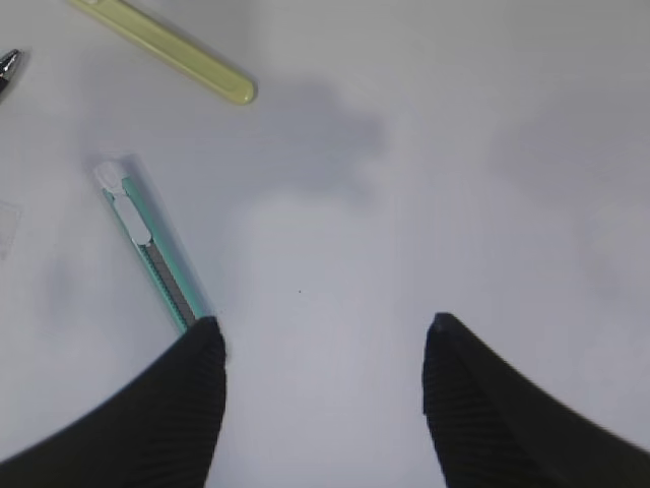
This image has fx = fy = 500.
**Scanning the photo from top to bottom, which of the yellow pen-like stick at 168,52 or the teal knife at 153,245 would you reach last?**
the teal knife

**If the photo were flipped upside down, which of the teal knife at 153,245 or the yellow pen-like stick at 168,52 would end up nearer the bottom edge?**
the yellow pen-like stick

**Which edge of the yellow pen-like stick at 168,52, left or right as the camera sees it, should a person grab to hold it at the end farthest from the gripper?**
left

